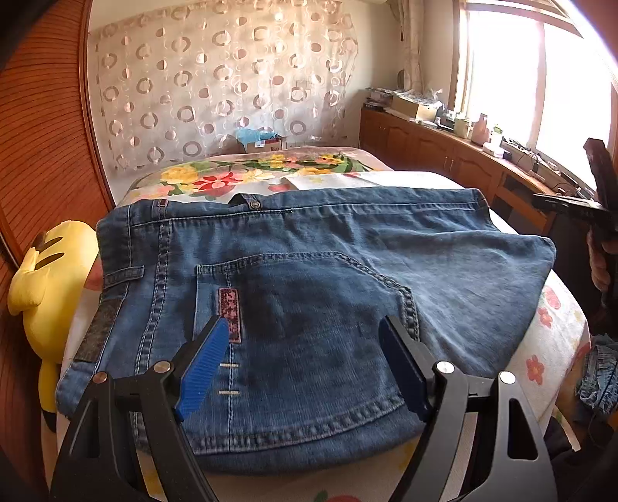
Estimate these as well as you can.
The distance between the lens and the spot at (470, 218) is 294 millimetres.
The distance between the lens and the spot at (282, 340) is 153 millimetres.
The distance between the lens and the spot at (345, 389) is 131 millimetres.
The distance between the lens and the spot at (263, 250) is 216 millimetres.
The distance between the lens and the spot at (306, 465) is 95 millimetres.
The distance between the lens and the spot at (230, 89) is 1502 millimetres.
